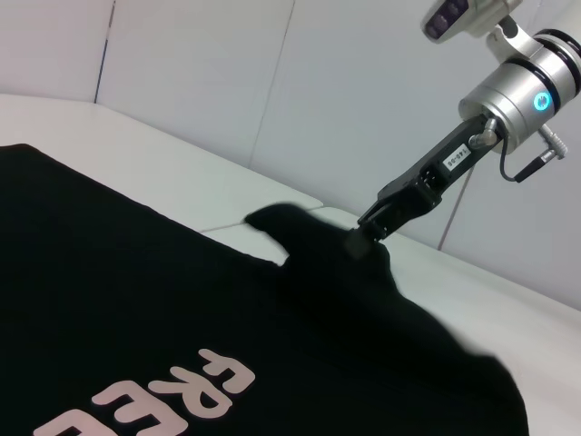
The range from the camera to the point at column 448, row 222 is 828 mm.
The actual distance between the point at column 573, row 163 and the point at column 448, row 222 is close to 182 mm.
The estimated depth of the point at column 162, row 263 from the camera is 487 mm.
Comparing the point at column 230, row 335 with the point at column 243, row 118, the nearer to the camera is the point at column 230, row 335.
Of the point at column 254, row 280 and the point at column 573, row 163, the more remote from the camera is the point at column 573, row 163.
The point at column 72, row 76 lies at roughly 1011 mm from the camera.
The segment joining the point at column 162, row 263 and the point at column 72, row 76 has a length of 664 mm.
